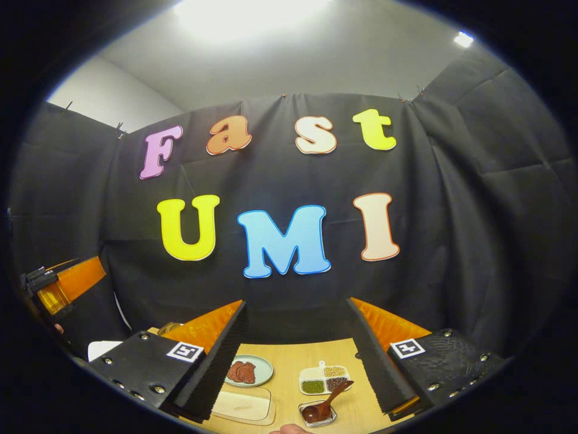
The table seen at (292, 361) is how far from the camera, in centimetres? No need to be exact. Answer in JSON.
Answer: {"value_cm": 51}
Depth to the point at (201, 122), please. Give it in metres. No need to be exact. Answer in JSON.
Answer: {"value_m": 0.84}
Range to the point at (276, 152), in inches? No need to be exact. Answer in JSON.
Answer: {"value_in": 32}
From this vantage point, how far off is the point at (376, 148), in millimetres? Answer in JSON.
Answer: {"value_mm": 803}
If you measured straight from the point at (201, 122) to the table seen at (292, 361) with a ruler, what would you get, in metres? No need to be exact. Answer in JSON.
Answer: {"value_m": 1.31}
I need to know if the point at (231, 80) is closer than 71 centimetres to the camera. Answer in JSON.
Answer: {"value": false}
